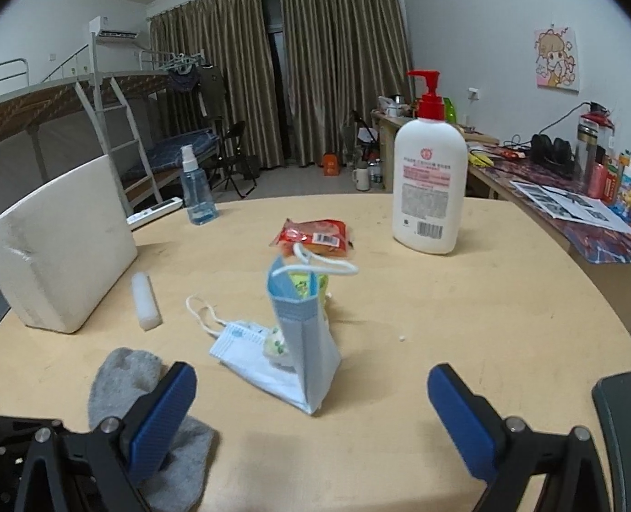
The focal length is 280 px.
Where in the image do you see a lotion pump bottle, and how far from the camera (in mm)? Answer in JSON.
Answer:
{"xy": [431, 187], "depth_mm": 257}

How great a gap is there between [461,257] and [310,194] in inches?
95.08

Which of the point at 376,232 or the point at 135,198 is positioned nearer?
the point at 376,232

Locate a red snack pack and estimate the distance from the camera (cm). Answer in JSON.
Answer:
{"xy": [315, 237], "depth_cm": 30.1}

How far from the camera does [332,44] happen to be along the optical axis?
8.660ft

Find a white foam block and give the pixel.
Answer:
(59, 247)

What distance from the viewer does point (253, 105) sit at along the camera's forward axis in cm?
310.6

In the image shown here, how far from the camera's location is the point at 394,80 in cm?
280.3

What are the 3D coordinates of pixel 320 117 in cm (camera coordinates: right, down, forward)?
(6.7, -166.6, 308.9)

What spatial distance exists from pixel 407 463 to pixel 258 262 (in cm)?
24.6

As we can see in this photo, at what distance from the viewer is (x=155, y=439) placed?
6.3 cm

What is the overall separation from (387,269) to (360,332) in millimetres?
91

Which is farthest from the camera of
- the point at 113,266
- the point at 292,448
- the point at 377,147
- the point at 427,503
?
the point at 377,147

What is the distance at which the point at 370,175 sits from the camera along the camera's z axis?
2.609 meters

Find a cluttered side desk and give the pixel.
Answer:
[609,219]

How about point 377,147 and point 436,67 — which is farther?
point 377,147

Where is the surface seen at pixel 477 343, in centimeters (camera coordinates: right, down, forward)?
(12.9, 6.6, 18.7)

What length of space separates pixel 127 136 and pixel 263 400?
3668 millimetres

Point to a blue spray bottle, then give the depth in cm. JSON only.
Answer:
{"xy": [197, 192], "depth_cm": 39.6}

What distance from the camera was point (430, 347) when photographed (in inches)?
7.51

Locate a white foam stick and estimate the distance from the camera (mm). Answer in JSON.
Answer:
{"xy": [147, 299], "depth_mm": 251}

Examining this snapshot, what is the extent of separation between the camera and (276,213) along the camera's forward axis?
0.423 metres

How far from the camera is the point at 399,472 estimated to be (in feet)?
0.379
